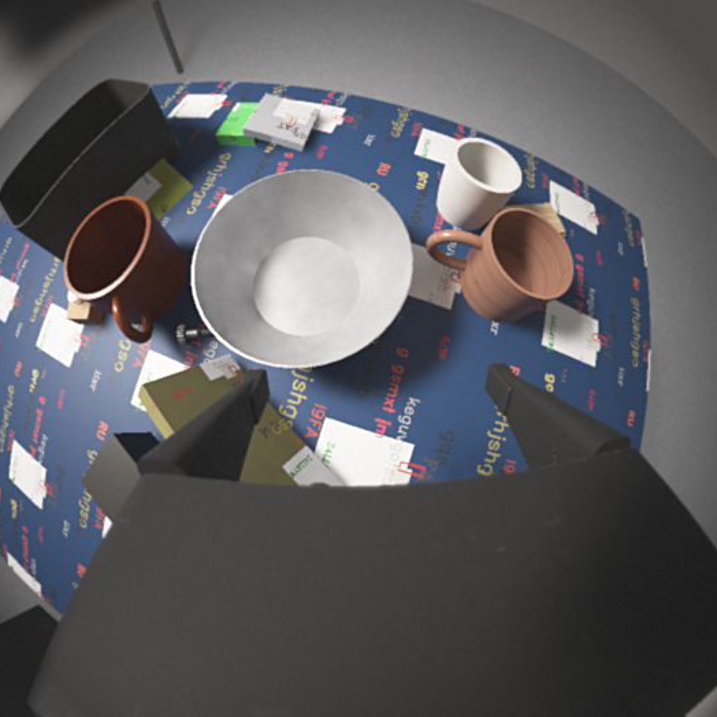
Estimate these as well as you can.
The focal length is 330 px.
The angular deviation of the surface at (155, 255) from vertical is 1°.
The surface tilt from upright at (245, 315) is 36°.
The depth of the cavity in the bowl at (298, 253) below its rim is 2 in.
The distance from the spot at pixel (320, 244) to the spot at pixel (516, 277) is 7 in.
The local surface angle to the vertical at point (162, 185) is 67°.
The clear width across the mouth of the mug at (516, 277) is 3 in.
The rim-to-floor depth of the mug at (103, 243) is 3 in.
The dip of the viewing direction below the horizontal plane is 79°.
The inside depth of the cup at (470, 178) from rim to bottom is 3 in.
